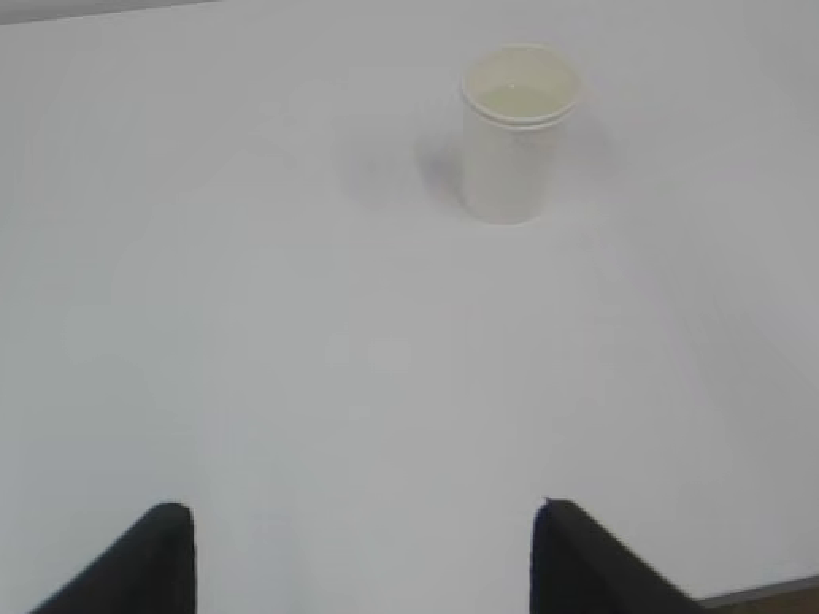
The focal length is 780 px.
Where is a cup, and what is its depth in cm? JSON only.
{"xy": [519, 91], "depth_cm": 48.1}
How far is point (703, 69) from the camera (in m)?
0.59
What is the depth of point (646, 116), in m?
0.56
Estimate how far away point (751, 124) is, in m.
0.55
